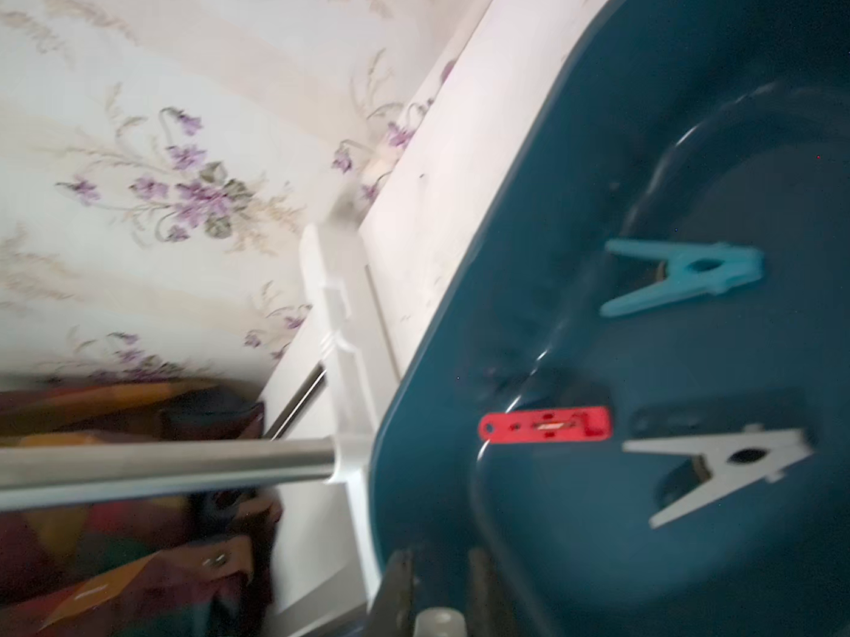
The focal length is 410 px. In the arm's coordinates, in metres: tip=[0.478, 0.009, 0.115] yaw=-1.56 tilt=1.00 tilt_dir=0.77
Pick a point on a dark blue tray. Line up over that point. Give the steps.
Dark blue tray: at (788, 116)
Going straight down, the gripper lands at: (631, 514)
Offset right in the image ≈ 0.066 m
Offset up in the image ≈ 0.128 m
Image right, in the arm's axes = (cos(yaw), sin(yaw)) = (cos(-1.56), sin(-1.56)) = (0.011, -1.000)
Image up, in the arm's axes = (-sin(yaw), cos(yaw)) = (1.000, 0.011)
Move = offset right * image right + offset up * image up = 0.066 * (0.011, -1.000) + 0.128 * (1.000, 0.011) = (0.129, -0.065) m
Target = tip + move = (0.478, 0.009) + (0.129, -0.065) = (0.607, -0.056) m
Distance to move = sqrt(0.129^2 + (-0.065)^2) = 0.144 m
Lined up to begin with (within 0.02 m)? 0.144 >= 0.02, so no
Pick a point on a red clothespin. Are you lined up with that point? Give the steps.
Red clothespin: at (541, 425)
Going straight down, the gripper lands at: (631, 514)
Offset right in the image ≈ -0.029 m
Offset up in the image ≈ 0.032 m
Image right, in the arm's axes = (cos(yaw), sin(yaw)) = (cos(-1.56), sin(-1.56)) = (0.011, -1.000)
Image up, in the arm's axes = (-sin(yaw), cos(yaw)) = (1.000, 0.011)
Move = offset right * image right + offset up * image up = -0.029 * (0.011, -1.000) + 0.032 * (1.000, 0.011) = (0.032, 0.029) m
Target = tip + move = (0.478, 0.009) + (0.032, 0.029) = (0.510, 0.038) m
Distance to move = sqrt(0.032^2 + 0.029^2) = 0.043 m
Lined up (within 0.02 m)? 0.043 >= 0.02, so no
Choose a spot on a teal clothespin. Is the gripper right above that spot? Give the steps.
Teal clothespin: at (703, 268)
Going straight down, the gripper lands at: (631, 514)
Offset right in the image ≈ 0.037 m
Offset up in the image ≈ 0.086 m
Image right, in the arm's axes = (cos(yaw), sin(yaw)) = (cos(-1.56), sin(-1.56)) = (0.011, -1.000)
Image up, in the arm's axes = (-sin(yaw), cos(yaw)) = (1.000, 0.011)
Move = offset right * image right + offset up * image up = 0.037 * (0.011, -1.000) + 0.086 * (1.000, 0.011) = (0.086, -0.036) m
Target = tip + move = (0.478, 0.009) + (0.086, -0.036) = (0.564, -0.027) m
Distance to move = sqrt(0.086^2 + (-0.036)^2) = 0.093 m
Lined up (within 0.02 m)? 0.093 >= 0.02, so no
